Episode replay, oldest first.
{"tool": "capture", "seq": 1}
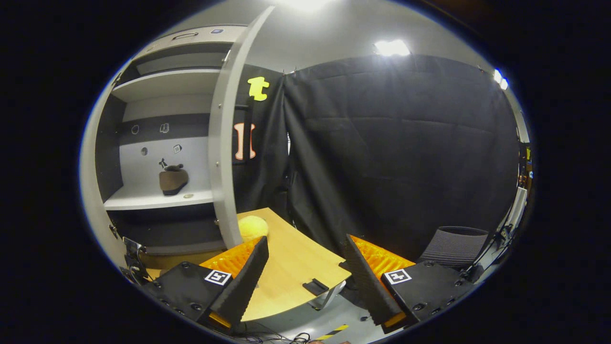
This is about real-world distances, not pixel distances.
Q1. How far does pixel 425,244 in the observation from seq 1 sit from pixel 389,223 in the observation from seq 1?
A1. 12.1 in.

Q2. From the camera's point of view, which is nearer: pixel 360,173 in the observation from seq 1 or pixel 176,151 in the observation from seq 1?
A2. Pixel 176,151 in the observation from seq 1.

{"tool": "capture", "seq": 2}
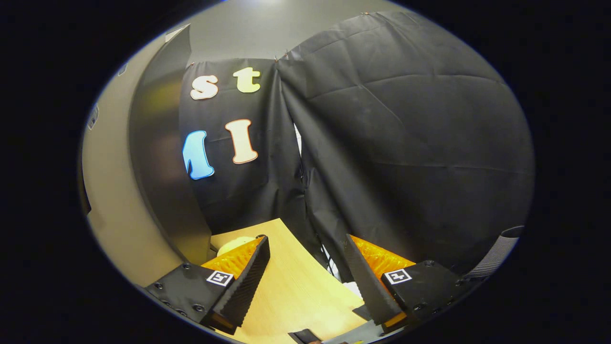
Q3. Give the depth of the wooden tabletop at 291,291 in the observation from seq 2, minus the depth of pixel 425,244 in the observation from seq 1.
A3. -11.0 in.

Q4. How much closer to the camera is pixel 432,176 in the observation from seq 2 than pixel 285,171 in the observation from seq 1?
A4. 31.3 in.

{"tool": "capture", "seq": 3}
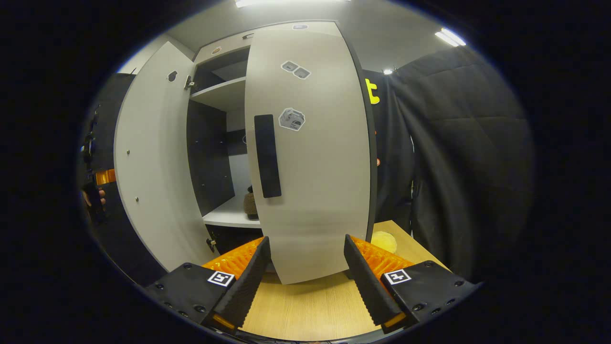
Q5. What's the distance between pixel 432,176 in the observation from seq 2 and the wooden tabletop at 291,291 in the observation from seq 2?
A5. 24.3 in.

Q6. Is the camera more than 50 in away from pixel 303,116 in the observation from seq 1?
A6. Nope.

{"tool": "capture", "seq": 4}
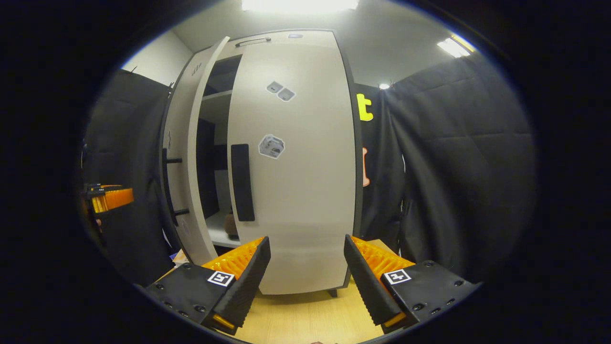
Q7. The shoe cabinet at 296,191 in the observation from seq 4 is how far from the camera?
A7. 10.3 in.

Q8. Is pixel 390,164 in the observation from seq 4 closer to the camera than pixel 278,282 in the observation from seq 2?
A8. Nope.

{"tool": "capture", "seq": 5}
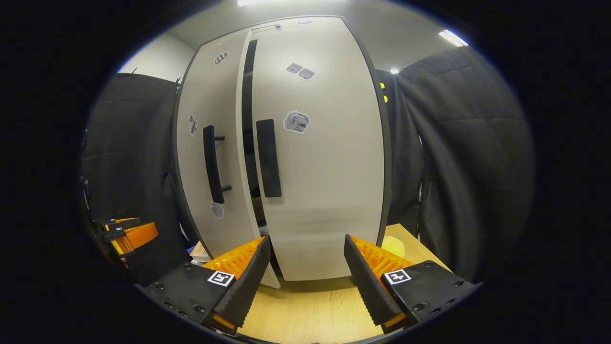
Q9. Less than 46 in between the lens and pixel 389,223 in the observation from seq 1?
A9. Yep.

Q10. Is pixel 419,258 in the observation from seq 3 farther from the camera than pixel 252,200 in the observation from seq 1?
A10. Nope.

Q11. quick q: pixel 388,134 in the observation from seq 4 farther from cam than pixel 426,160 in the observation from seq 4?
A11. Yep.

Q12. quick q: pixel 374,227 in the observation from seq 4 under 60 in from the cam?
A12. Yep.

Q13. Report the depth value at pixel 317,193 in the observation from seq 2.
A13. 34.1 in.

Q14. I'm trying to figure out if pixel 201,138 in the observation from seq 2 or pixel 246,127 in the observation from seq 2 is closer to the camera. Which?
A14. Pixel 201,138 in the observation from seq 2.

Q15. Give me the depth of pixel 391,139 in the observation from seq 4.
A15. 38.7 in.

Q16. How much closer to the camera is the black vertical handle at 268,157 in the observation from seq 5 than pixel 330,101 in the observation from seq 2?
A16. 14.9 in.

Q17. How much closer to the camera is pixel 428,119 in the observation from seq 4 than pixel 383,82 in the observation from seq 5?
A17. 9.6 in.

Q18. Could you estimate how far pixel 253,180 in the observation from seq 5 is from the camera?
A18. 10.3 in.

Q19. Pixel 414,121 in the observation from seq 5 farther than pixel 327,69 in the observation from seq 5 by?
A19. 23.5 in.

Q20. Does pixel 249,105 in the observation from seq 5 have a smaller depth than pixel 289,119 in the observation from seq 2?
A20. Yep.

